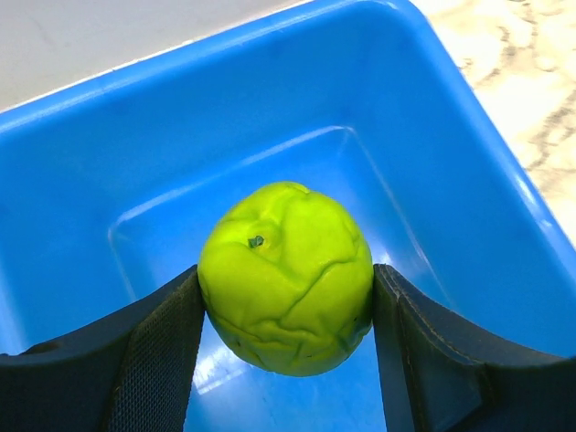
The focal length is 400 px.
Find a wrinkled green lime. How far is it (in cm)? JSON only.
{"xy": [284, 264], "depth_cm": 11.6}
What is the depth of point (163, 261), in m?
0.329
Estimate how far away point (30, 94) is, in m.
0.358
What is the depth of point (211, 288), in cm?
12.2
